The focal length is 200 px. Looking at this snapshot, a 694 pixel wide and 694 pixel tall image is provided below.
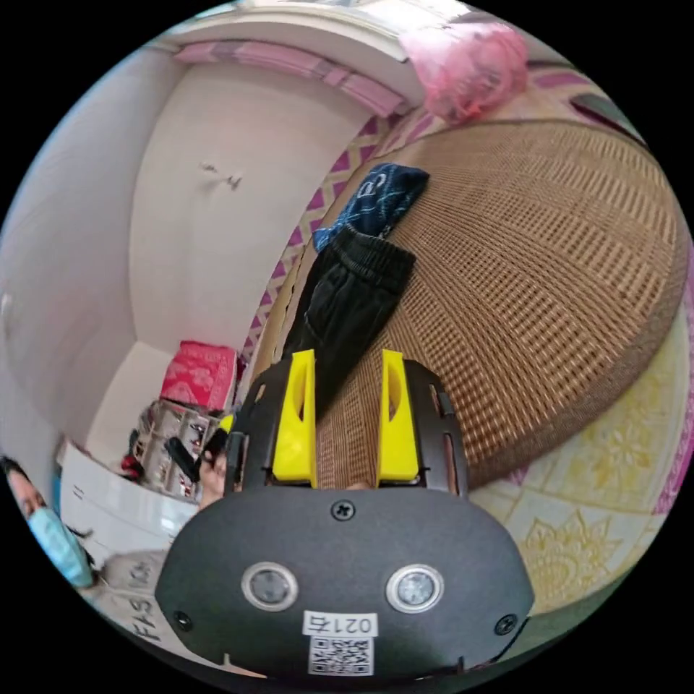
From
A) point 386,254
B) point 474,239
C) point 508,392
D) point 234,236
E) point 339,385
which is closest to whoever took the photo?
point 508,392

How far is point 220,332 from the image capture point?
8.693ft

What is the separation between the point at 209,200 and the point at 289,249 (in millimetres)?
1046

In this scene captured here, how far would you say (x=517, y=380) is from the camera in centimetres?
10.7

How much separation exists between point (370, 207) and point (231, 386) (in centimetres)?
294.5

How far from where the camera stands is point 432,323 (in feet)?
0.648

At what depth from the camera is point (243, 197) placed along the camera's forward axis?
1511 mm

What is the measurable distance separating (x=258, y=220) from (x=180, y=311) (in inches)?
69.82

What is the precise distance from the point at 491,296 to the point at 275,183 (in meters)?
2.198

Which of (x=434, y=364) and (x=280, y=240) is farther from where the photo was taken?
(x=280, y=240)

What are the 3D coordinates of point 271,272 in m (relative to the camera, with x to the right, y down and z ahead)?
(-0.894, -0.900, 2.135)

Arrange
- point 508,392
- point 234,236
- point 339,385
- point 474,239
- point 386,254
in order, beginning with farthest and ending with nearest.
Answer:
1. point 234,236
2. point 339,385
3. point 386,254
4. point 474,239
5. point 508,392

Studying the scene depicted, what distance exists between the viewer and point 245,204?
1.566 meters

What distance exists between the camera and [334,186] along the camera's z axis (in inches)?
60.98

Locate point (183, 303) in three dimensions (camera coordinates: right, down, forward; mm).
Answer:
(-2299, -678, 2233)

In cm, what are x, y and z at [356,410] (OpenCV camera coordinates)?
(0.9, 8.0, 27.6)

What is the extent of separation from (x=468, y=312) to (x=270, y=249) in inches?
90.08

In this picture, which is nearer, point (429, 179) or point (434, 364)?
point (434, 364)

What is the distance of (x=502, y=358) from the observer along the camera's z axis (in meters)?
0.122

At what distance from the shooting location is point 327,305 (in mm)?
332

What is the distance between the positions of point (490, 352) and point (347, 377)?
0.761 feet

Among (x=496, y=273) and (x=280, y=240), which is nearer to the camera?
(x=496, y=273)

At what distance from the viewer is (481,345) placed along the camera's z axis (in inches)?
5.55
